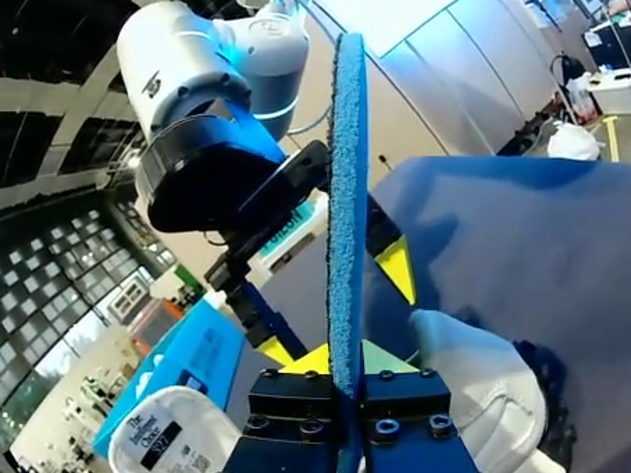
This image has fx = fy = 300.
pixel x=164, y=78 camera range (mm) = 182
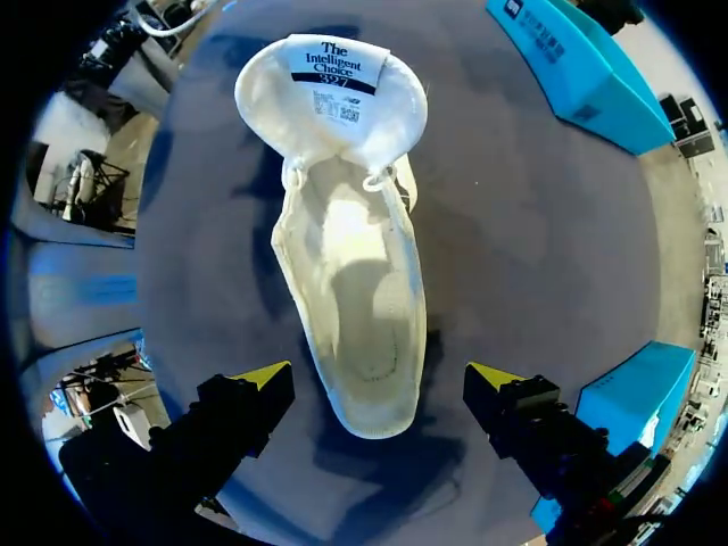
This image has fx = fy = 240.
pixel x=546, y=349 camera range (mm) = 230
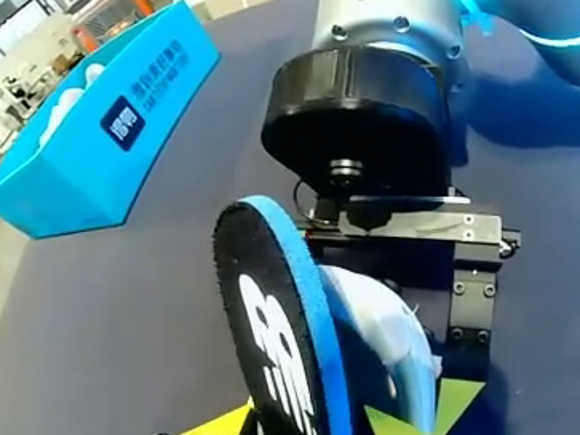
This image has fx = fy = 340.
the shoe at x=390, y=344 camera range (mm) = 104
